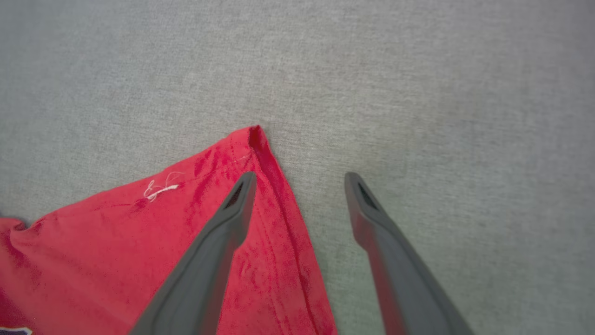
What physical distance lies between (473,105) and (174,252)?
0.697ft

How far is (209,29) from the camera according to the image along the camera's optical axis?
18.0cm

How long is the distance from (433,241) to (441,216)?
0.049 feet

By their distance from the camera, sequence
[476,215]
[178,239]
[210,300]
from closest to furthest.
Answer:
[210,300], [476,215], [178,239]

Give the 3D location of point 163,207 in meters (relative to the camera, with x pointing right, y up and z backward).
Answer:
(-0.092, -0.029, -0.156)

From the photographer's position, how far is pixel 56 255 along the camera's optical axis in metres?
0.165

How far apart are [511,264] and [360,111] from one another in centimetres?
12.2

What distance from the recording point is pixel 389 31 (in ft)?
0.512

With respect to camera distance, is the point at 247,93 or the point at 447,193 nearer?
the point at 447,193

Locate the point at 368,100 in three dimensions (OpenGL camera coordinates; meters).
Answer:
(0.046, 0.042, -0.148)

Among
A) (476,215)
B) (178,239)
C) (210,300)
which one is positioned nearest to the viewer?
(210,300)

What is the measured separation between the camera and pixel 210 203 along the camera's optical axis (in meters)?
0.149

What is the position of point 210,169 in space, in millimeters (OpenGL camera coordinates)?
(-57, -3, -152)

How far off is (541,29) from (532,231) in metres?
0.134

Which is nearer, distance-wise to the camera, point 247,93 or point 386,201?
point 386,201

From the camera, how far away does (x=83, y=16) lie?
0.213m

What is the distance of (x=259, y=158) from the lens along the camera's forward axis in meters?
0.150

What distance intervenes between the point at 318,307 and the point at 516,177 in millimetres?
137

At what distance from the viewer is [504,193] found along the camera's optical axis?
127mm

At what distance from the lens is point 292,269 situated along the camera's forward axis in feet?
0.441

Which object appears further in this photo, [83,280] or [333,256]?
[83,280]

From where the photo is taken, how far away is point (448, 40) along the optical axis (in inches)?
5.86
